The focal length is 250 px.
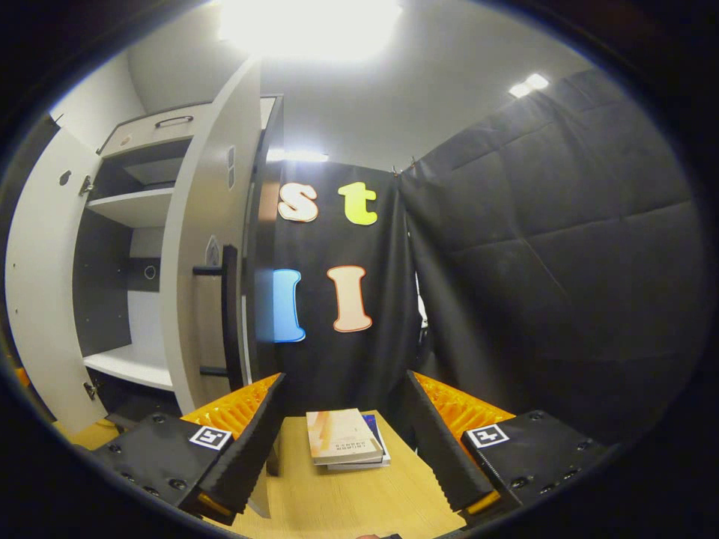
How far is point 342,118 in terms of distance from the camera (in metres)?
1.195

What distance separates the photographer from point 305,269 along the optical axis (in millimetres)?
905

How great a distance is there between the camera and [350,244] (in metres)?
1.018

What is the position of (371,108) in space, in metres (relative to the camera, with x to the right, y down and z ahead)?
(0.096, -1.112, 1.142)

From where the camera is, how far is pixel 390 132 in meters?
1.205

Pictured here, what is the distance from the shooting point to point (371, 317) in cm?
97.9

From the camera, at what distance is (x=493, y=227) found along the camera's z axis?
0.683m

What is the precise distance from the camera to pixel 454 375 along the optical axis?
2.447 ft

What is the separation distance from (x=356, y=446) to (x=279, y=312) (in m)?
0.552

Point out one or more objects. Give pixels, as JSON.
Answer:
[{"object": "wooden table", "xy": [344, 502]}]

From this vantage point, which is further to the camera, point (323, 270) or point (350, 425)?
point (323, 270)

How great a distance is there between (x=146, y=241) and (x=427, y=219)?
3.598 feet

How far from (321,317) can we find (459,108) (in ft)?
5.483

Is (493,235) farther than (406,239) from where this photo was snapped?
No

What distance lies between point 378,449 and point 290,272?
0.703 metres

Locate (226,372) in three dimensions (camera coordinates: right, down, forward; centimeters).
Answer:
(-11.7, 10.4, 17.0)

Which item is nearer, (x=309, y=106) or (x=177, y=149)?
(x=177, y=149)

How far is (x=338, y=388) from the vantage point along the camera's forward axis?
861 mm
